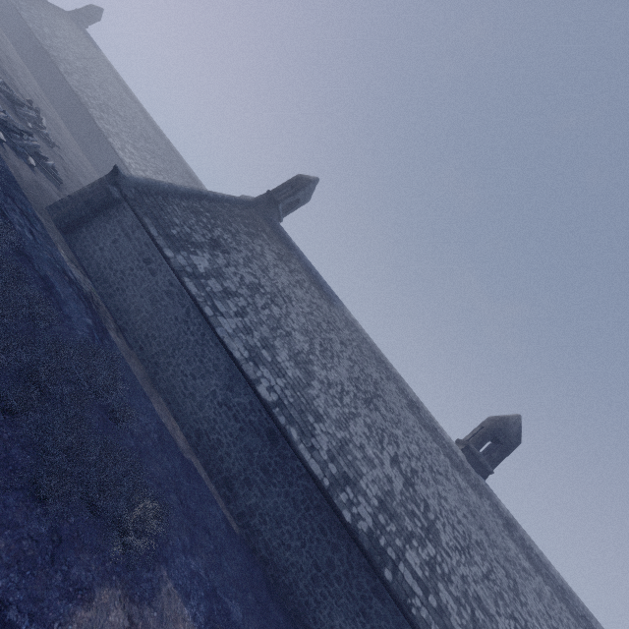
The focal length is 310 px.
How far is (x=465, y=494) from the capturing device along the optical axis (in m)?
15.0

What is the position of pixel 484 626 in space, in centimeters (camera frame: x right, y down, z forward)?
(581, 1069, 1077)

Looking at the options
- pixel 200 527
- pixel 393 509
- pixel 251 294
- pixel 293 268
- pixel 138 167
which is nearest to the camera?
pixel 200 527

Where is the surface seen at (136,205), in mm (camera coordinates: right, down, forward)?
(-7444, -4532, 13125)

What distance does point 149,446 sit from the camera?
8383 mm

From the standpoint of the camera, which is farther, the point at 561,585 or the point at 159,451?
the point at 561,585

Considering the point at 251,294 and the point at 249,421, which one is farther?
the point at 251,294

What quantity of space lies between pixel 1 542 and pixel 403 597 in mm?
10383

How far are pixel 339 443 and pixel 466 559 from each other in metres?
6.87

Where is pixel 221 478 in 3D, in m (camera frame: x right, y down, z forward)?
(-3.08, 5.42, 10.42)

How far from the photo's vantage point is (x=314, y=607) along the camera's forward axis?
9.48 metres

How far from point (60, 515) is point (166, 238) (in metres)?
10.6

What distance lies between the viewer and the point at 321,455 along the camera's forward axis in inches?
433

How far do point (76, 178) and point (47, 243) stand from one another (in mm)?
14965

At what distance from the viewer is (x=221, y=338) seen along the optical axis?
11523mm

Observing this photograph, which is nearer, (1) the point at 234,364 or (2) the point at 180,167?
(1) the point at 234,364

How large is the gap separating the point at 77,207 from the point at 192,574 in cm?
1352

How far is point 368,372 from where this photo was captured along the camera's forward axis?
1614 cm

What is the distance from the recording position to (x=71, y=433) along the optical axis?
5.56 meters

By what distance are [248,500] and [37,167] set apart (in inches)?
715

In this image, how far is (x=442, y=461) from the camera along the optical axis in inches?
612

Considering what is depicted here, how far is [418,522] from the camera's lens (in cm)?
1182

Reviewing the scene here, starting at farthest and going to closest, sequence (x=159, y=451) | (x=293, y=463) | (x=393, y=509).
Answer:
(x=393, y=509), (x=293, y=463), (x=159, y=451)
